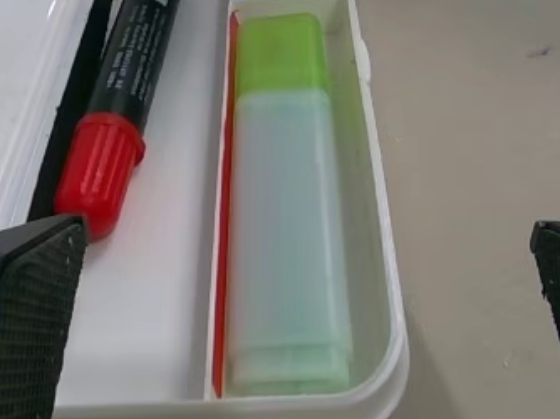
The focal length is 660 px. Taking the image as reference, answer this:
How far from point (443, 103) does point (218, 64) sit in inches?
2.78

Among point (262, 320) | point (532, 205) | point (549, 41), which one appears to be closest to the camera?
point (262, 320)

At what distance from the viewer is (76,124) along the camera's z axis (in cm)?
18.2

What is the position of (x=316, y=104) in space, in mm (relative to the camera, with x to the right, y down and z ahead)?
(9, -28, 176)

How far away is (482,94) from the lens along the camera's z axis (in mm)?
195

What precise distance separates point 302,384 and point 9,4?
5.73 inches

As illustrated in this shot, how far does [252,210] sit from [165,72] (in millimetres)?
74

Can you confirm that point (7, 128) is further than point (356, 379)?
Yes

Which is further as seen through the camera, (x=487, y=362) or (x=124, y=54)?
(x=124, y=54)

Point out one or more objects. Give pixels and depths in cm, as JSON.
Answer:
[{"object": "open case", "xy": [285, 418], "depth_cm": 12.3}]

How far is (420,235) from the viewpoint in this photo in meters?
0.166

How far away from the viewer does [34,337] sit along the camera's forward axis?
8.2cm

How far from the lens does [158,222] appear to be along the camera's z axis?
0.172 meters

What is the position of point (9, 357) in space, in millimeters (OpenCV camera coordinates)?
(-30, 17, 74)

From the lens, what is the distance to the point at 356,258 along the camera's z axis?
15.8 centimetres

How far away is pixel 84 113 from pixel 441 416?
12.1 cm

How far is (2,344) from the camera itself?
0.237 ft

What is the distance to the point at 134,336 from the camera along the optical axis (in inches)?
5.93
